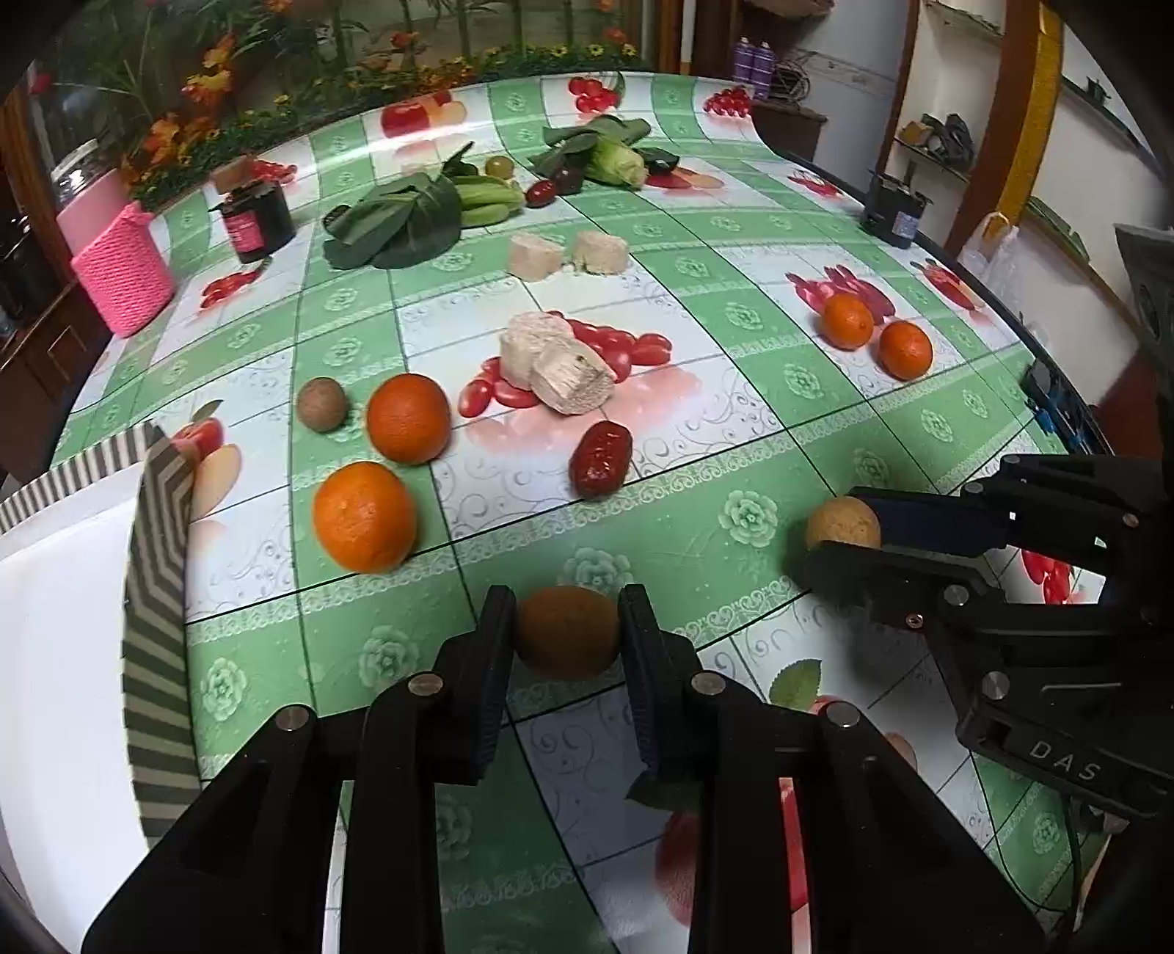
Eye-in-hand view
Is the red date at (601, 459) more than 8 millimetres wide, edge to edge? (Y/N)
Y
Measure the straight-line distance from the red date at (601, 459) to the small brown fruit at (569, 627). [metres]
0.058 metres
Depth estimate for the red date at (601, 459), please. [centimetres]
14.2 centimetres
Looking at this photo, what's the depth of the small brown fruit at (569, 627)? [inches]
4.0 inches
